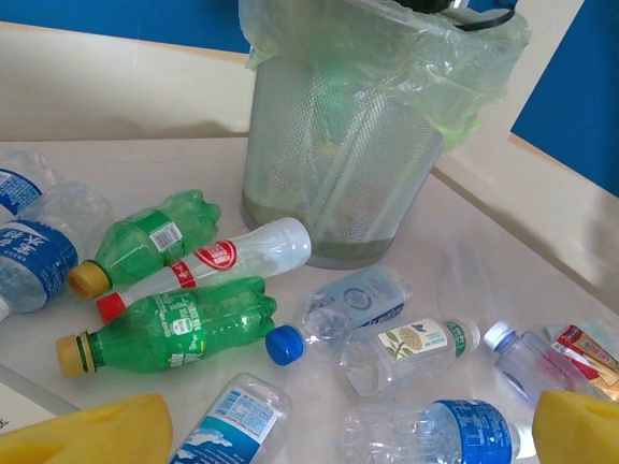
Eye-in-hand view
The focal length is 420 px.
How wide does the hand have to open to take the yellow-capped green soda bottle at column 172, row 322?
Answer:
Close to 0.058 m.
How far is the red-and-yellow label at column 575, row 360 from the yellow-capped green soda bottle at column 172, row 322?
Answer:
Roughly 0.393 m in a straight line.
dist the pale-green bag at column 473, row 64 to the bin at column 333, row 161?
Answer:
Looks like 0.151 m.
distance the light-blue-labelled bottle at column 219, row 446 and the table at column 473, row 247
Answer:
approx 0.507 m
